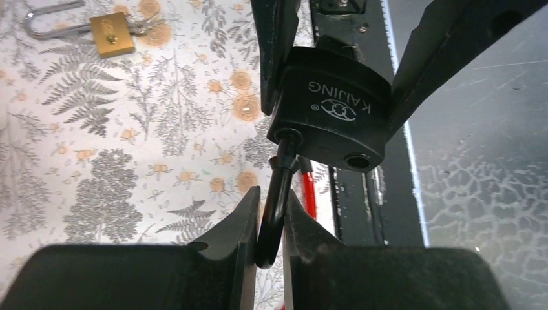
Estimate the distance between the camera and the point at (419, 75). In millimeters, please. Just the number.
111
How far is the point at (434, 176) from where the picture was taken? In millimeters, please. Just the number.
411
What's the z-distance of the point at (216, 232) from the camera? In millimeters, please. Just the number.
89
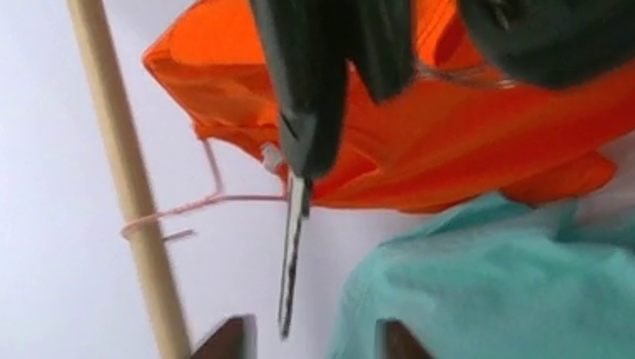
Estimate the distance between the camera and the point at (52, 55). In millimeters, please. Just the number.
848
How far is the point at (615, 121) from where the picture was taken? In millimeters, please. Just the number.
584
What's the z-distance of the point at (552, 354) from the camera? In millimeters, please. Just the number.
584
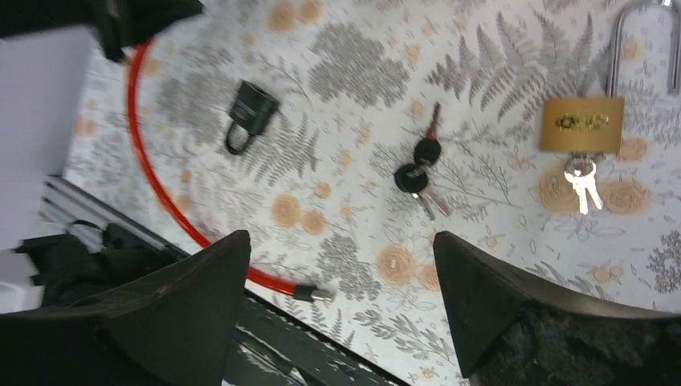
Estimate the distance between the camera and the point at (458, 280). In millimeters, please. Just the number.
121
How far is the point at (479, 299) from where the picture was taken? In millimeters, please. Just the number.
103
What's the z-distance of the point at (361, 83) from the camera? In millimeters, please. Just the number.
381
